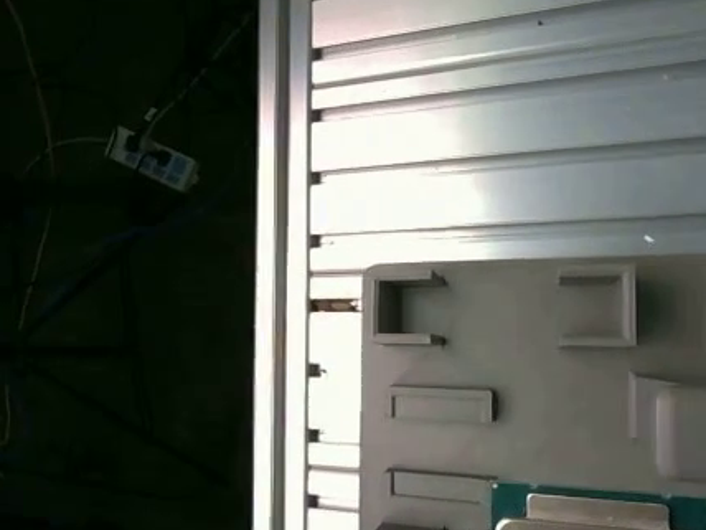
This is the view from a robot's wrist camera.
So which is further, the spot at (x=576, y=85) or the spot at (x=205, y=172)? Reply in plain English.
The spot at (x=205, y=172) is farther.
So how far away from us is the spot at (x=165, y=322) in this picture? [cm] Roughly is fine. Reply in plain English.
Close to 129 cm.
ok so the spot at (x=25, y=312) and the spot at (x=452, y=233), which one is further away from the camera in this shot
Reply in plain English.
The spot at (x=25, y=312), it's more distant.
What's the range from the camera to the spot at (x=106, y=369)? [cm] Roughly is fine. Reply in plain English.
Roughly 131 cm from the viewpoint.
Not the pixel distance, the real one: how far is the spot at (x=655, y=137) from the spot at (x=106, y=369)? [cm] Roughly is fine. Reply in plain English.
120 cm
